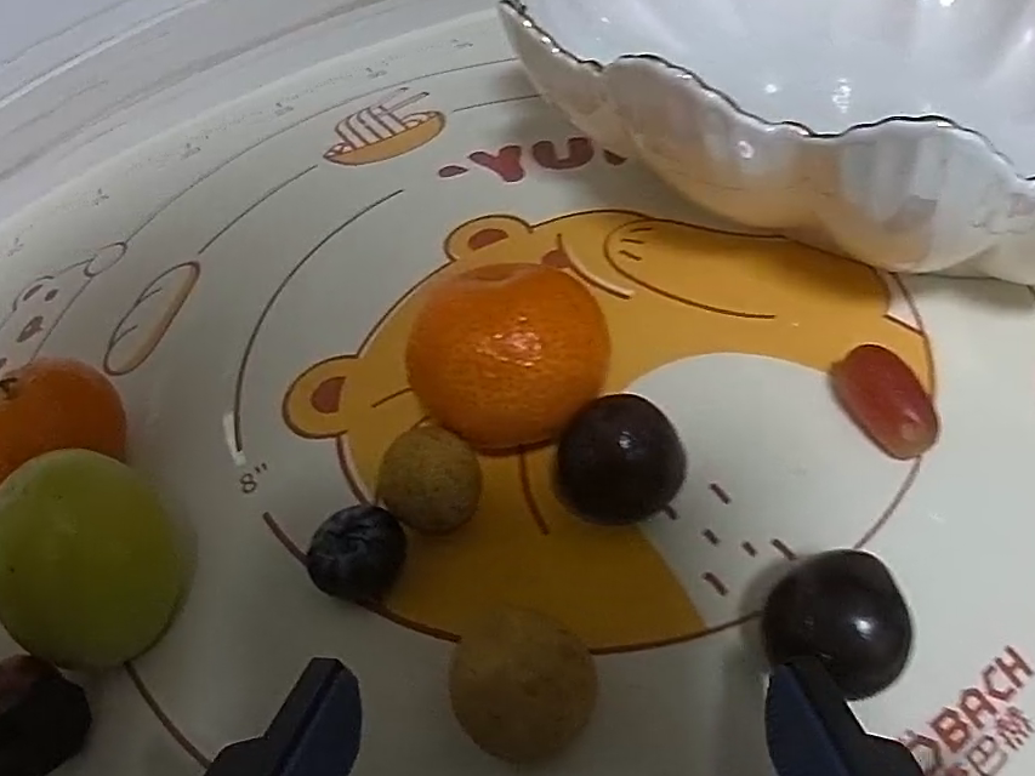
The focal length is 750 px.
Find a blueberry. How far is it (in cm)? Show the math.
Position in the image: (358, 547)
Edges: (335, 597), (379, 508)
Apparent size = sqrt((379 - 335)**2 + (597 - 508)**2) = 99 px
Actual size ~ 2.1 cm
Distance = focal length * actual size / apparent size = 750 * 2.1 / 99 = 15.9 cm
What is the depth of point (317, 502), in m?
0.174
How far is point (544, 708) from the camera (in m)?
0.122
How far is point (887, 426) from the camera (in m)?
0.163
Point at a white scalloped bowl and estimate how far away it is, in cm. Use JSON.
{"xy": [870, 92], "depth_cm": 27.1}
